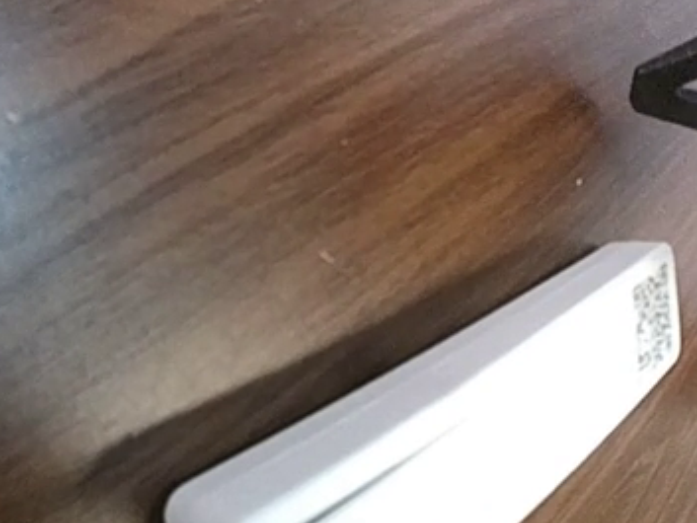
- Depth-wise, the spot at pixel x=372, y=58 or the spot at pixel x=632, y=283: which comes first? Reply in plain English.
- The closer one is the spot at pixel x=372, y=58.
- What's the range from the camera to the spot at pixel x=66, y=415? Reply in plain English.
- I'd estimate 3.3 inches.
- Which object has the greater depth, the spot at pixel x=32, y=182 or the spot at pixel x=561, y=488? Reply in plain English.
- The spot at pixel x=561, y=488 is further.
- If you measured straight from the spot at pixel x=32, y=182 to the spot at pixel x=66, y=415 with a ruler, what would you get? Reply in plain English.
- 1.3 inches or so.
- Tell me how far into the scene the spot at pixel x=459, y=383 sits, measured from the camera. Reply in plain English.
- That's 4.3 inches.
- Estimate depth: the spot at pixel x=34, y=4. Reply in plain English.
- Depth: 3.2 inches.
